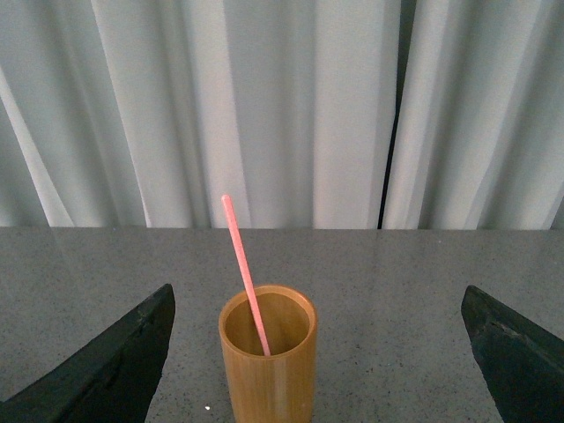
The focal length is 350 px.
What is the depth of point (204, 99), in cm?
54.4
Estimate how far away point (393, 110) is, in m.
0.564
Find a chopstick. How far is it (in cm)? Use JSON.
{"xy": [245, 274], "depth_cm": 31.4}
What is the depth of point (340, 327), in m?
0.447
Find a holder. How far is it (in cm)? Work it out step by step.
Pixel: (269, 380)
Endpoints: (223, 353), (315, 353)
Size in pixels = 315 - 223 = 92 px
Actual size: about 7.3 cm
Depth = focal length * actual size / size in pixels = 350 * 7.3 / 92 = 27.8 cm
